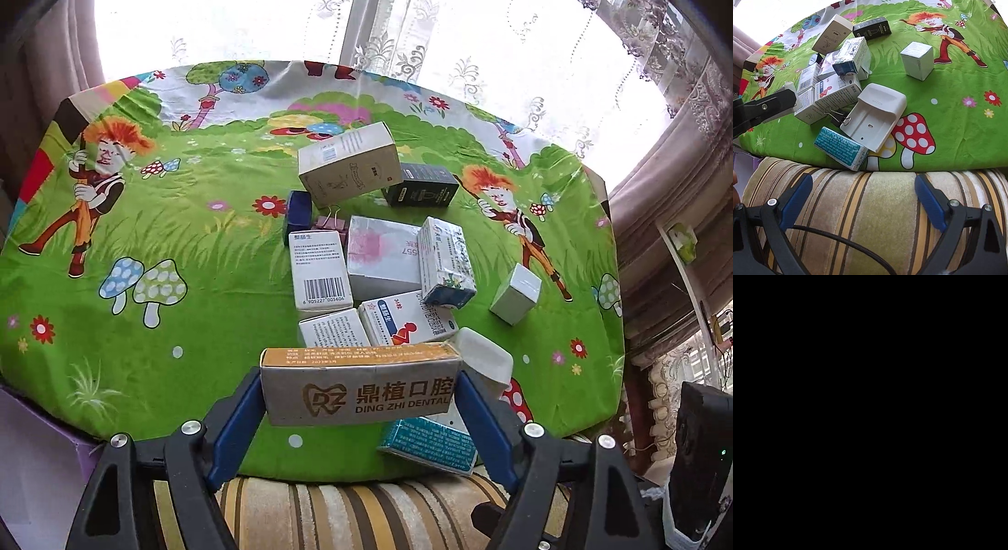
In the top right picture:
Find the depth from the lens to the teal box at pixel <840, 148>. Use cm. 16.1
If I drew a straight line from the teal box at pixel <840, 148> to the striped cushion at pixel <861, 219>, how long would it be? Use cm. 8.7
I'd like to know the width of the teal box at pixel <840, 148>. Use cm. 3.1
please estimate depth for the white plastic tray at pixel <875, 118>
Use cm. 18.5
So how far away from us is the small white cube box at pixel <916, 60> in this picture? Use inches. 5.8
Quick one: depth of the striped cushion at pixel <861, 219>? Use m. 0.104
